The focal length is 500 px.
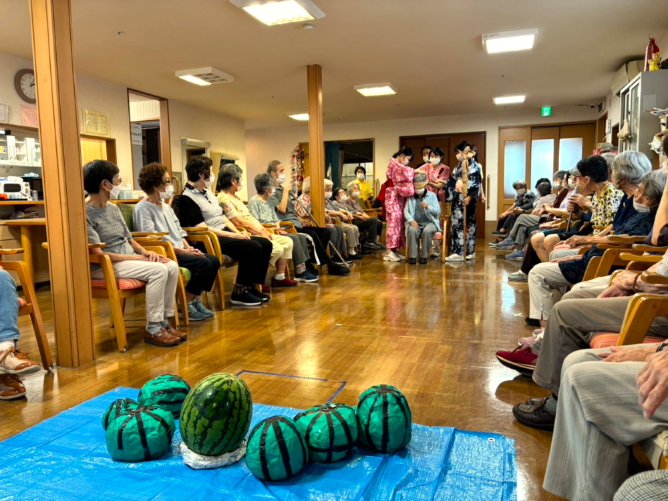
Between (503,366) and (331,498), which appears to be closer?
(331,498)

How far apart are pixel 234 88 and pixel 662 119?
583 centimetres

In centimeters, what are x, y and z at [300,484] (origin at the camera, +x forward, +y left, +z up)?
(144, 10, -68)

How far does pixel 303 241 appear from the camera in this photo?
17.2ft

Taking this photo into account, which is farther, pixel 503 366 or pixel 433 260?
pixel 433 260

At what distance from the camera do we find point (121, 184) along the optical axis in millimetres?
7535

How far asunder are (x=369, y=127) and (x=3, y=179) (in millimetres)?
7971

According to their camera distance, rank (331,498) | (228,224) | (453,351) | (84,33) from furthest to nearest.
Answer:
(84,33), (228,224), (453,351), (331,498)

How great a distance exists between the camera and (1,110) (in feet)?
19.1

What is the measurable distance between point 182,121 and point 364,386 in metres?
7.99

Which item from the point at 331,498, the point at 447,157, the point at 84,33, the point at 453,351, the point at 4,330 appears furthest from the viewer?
the point at 447,157

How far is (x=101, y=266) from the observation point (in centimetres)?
291

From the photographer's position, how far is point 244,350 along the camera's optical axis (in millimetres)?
2863

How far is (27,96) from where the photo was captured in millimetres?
6195

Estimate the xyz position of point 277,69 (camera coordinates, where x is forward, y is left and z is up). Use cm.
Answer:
(672, 76, 245)

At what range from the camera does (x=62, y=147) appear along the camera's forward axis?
2.49 m

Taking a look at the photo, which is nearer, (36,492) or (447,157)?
(36,492)

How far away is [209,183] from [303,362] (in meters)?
2.24

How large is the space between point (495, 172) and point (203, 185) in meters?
8.04

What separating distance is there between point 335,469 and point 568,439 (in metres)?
0.68

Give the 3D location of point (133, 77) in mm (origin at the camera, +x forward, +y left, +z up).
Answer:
(7105, 2867, 2466)

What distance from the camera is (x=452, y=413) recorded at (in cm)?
195

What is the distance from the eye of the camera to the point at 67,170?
2.53 metres
